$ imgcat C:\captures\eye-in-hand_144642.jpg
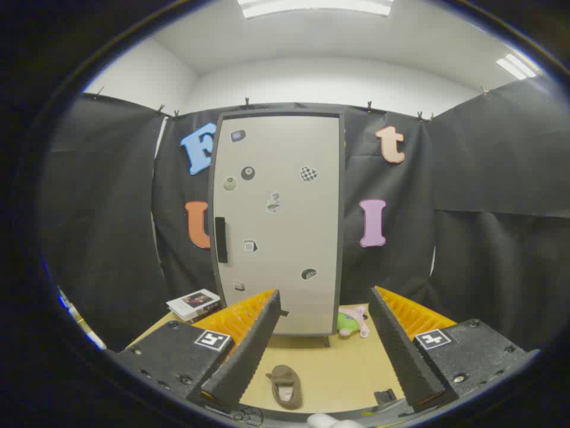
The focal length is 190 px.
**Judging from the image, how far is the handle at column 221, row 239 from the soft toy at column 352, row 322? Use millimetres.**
636 millimeters.

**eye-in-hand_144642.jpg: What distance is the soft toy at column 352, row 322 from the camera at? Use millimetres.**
637 millimeters.

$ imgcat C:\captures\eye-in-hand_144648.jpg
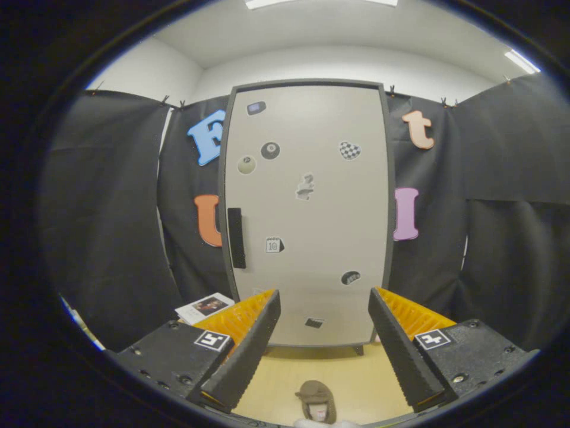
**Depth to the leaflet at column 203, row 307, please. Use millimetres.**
649 millimeters.

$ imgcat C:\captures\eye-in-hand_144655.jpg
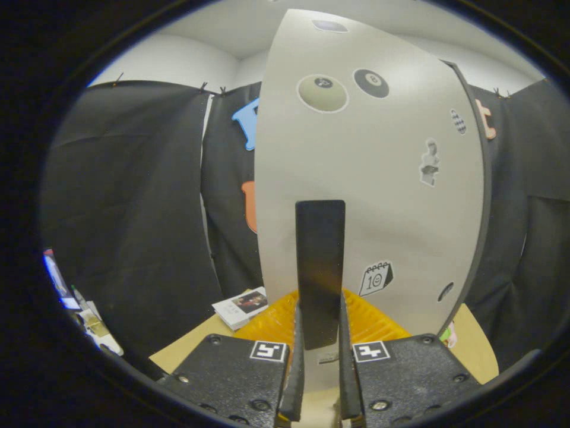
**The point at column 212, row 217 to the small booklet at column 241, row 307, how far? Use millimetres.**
568 millimeters.

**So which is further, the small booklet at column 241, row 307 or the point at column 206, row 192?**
The point at column 206, row 192.

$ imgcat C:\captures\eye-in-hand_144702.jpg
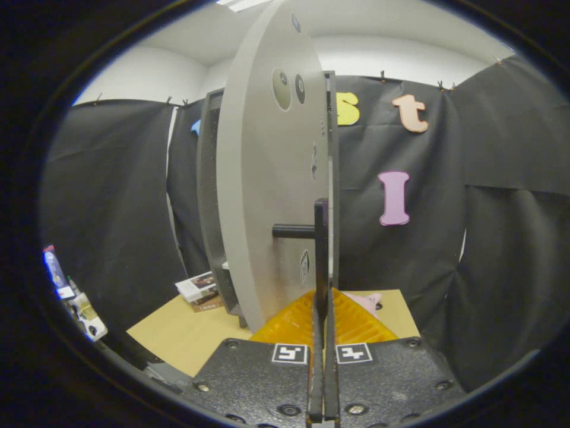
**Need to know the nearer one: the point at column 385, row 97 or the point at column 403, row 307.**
The point at column 403, row 307.

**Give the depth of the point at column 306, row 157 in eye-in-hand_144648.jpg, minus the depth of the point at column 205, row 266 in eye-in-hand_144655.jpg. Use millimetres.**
-597 millimeters.

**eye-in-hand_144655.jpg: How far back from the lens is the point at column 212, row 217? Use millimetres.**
994 millimeters.

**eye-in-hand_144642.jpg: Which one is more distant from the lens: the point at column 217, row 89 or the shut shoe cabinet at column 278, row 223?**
The point at column 217, row 89.

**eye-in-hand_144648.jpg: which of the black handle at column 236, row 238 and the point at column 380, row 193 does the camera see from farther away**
The black handle at column 236, row 238.

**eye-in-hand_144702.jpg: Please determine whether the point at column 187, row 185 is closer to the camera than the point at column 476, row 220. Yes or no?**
No.

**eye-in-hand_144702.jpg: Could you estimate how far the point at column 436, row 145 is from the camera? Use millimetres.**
732 millimeters.

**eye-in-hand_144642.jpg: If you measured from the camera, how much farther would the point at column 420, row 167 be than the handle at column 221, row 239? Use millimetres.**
432 millimeters.

